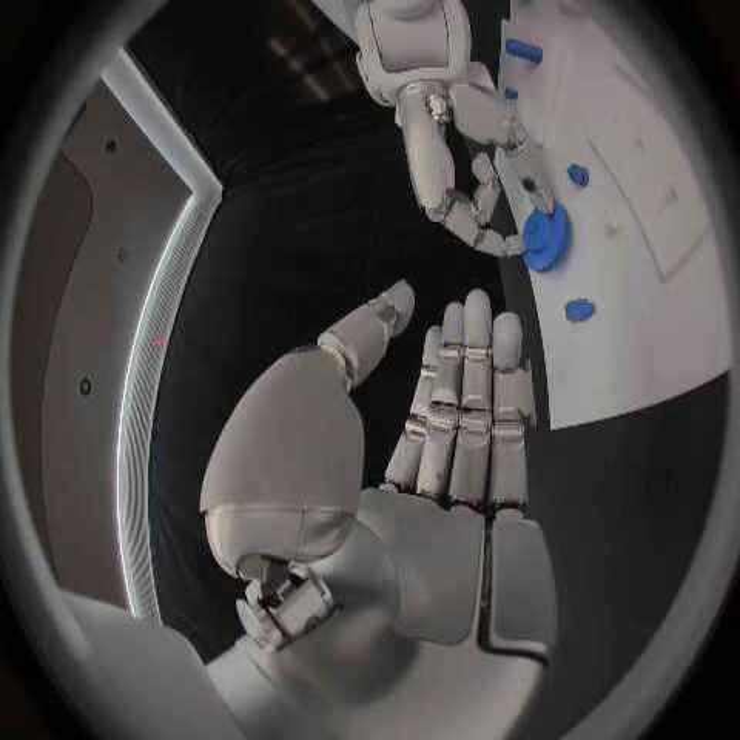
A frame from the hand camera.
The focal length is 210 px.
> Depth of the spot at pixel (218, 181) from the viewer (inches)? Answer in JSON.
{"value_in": 45.5}
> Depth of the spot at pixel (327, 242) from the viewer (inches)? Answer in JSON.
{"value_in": 31.8}
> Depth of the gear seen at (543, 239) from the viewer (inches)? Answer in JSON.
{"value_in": 6.5}
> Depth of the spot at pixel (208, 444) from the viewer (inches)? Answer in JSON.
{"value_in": 28.8}
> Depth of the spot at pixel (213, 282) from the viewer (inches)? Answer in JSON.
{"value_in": 37.6}
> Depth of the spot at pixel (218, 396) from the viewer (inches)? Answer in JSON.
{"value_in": 30.3}
